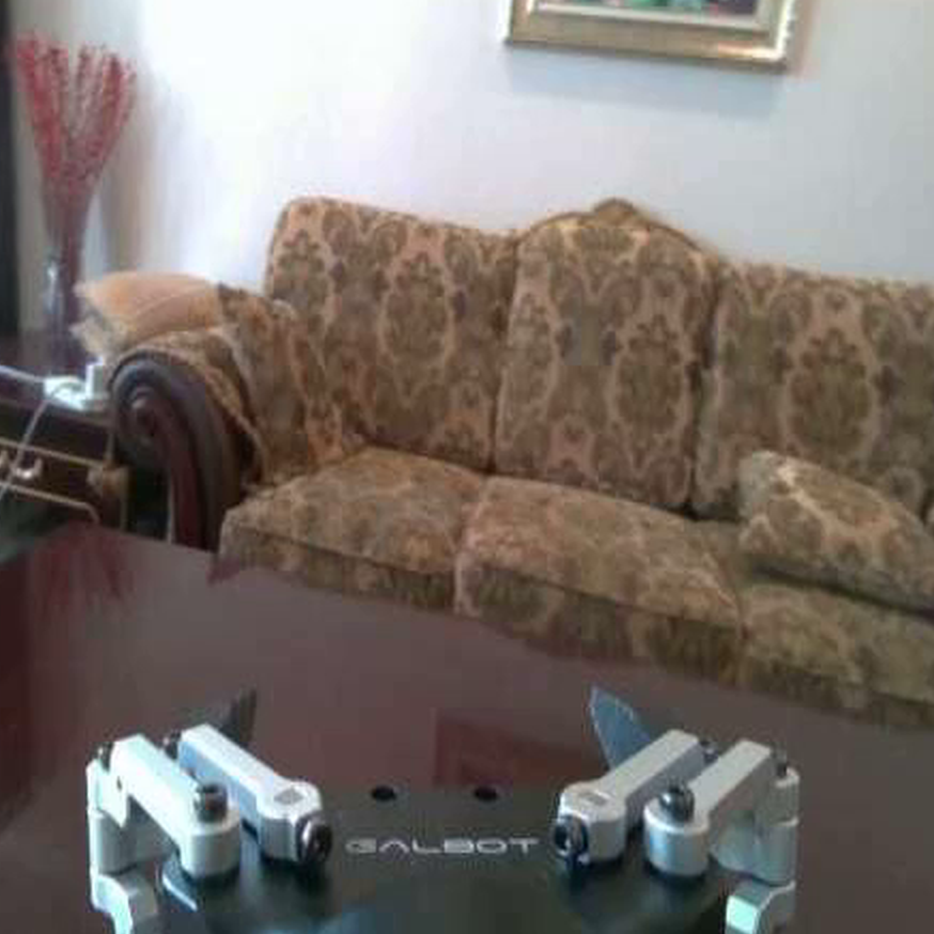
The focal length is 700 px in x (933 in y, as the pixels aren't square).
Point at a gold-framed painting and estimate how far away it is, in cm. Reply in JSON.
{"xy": [682, 7], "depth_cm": 201.3}
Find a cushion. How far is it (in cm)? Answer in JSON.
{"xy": [819, 526], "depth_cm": 146.9}
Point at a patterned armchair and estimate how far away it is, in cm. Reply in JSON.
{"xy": [558, 392], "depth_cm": 194.6}
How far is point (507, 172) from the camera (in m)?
2.216
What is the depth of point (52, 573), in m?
1.039
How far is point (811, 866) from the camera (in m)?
0.687
